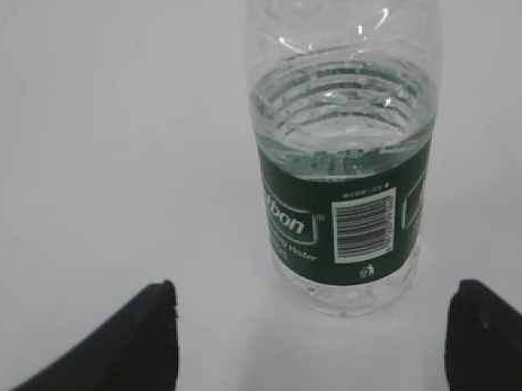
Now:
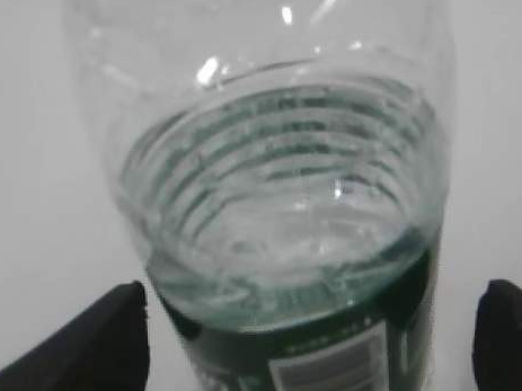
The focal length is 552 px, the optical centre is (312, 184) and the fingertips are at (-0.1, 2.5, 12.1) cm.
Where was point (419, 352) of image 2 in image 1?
[412, 219]
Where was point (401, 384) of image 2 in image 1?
[400, 237]
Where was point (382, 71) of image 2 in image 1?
[401, 54]
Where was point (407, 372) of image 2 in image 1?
[404, 229]
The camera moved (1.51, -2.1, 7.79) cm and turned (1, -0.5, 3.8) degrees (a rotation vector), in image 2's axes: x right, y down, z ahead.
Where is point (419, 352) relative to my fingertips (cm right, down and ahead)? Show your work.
Match in image 1: (412, 219)
Lens distortion: small
Corrected for the turn = (412, 219) rotated by (-1, 0.5, -3.8) degrees = (420, 222)
Parallax in y = 222 - 352 = -130 px
Pixels from centre = 222 - 184 = 38 px
Depth = (focal length · move down - pixels from centre · move ahead) / parallax = (552 · (-2.1) - 38 · 7.79) / (-130) = (-1159.2 - 296.02) / (-130) = -1455.22 / (-130) = 11.2 cm
Right of the camera = (x - centre x) · depth / focal length = (419 - 312) · 11.2 / 552 = 2.2 cm
Down from the camera = (y - centre y) · depth / focal length = (352 - 184) · 11.2 / 552 = 3.4 cm
From the fingertips = (right, down, depth) - fingertips = (2.2, 3.4, 11.2) - (-0.1, 2.5, 12.1) = (2.3, 0.9, -0.9) cm
Between the fingers? maybe
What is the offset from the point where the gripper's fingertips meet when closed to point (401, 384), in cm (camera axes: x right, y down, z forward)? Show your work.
Match in image 1: (400, 237)
Lens distortion: small
Corrected for the turn = (400, 237) rotated by (-1, 0.5, -3.8) degrees = (409, 241)
Parallax in y = 241 - 384 = -143 px
Pixels from centre = 241 - 184 = 57 px
Depth = (focal length · move down - pixels from centre · move ahead) / parallax = (552 · (-2.1) - 57 · 7.79) / (-143) = (-1159.2 - 444.03) / (-143) = -1603.23 / (-143) = 11.2 cm
Right of the camera = (x - centre x) · depth / focal length = (401 - 312) · 11.2 / 552 = 1.8 cm
Down from the camera = (y - centre y) · depth / focal length = (384 - 184) · 11.2 / 552 = 4.1 cm
From the fingertips = (right, down, depth) - fingertips = (1.8, 4.1, 11.2) - (-0.1, 2.5, 12.1) = (1.9, 1.6, -0.9) cm
Between the fingers? yes
